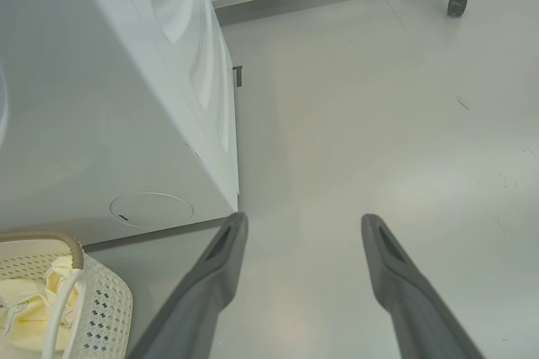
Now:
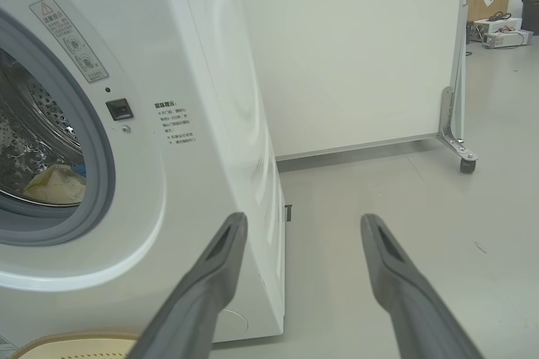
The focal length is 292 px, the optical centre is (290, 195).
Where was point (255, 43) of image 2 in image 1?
out of view
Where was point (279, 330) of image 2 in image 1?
[232, 210]
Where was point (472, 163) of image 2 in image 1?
[462, 1]
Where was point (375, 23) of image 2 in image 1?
out of view
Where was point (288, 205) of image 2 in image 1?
[236, 66]
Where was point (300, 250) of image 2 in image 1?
[254, 120]
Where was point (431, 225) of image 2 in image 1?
[409, 80]
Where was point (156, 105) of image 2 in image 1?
out of view
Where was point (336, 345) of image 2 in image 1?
[298, 219]
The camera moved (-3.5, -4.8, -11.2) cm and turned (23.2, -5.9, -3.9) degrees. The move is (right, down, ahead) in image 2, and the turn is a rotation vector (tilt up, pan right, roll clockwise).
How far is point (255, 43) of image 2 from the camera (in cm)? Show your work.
Match in image 1: out of view, so can't triangulate
Depth ≈ 86.2 cm
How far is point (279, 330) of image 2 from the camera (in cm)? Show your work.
Match in image 1: (232, 210)
Lens distortion: small
With the camera's turn undone = (232, 210) rotated by (-23.2, 5.9, 3.9) degrees = (253, 333)
Disparity in x = 253 − 279 = -26 px
Pixels from centre = 253 − 290 = -37 px
Depth = (focal length × move right − pixels from centre × move ahead) ÷ disparity = (292 × (-3.5) − (-37) × (-11.2)) ÷ (-26) = (-1022 − 414.4) ÷ (-26) = -1436.4 ÷ (-26) = 55.2 cm
